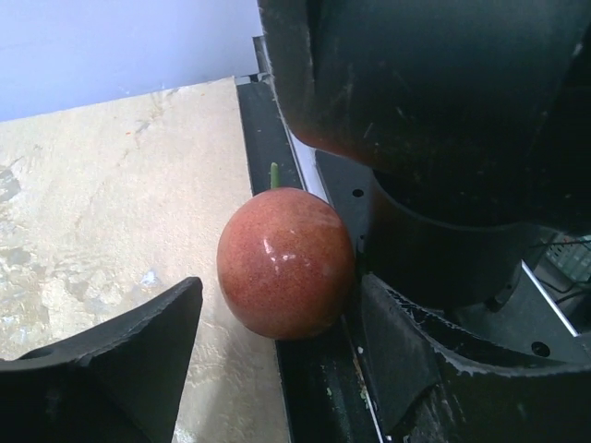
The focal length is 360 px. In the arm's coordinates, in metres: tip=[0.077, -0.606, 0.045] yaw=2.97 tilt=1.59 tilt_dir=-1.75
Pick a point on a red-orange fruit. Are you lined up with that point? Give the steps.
Red-orange fruit: pixel (286, 258)
Where the gripper would land if lowered vertically: (280, 285)
Error right in the picture ≈ 0.006 m
Error up in the picture ≈ -0.007 m, ignoring height (the point only appears above the landing spot because of the viewpoint)
Picture right, in the arm's axes = (cos(yaw), sin(yaw)) = (cos(2.97), sin(2.97)) = (-0.985, 0.171)
Picture up, in the arm's axes = (-sin(yaw), cos(yaw)) = (-0.171, -0.985)
Move = error right × picture right + error up × picture up = 0.006 × (-0.985, 0.171) + (-0.007) × (-0.171, -0.985) = (-0.005, 0.008) m
New position = tip + move = (0.077, -0.606) + (-0.005, 0.008) = (0.072, -0.598) m
Length of the move = √((-0.005)² + 0.008²) = 0.009 m
Lined up (within 0.02 m)? 0.009 < 0.02, so yes
